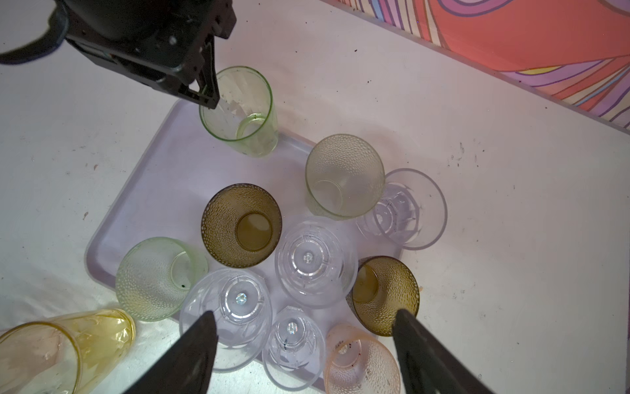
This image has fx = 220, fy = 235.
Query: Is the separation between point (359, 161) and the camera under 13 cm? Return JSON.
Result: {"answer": false}
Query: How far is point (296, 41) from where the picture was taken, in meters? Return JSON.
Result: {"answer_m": 0.381}
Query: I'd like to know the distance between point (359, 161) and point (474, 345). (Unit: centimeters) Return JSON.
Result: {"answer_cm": 29.9}
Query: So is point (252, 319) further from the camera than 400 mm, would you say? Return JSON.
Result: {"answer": false}
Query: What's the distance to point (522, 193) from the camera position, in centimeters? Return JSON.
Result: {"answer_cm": 38.4}
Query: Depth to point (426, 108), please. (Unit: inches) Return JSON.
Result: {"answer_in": 15.4}
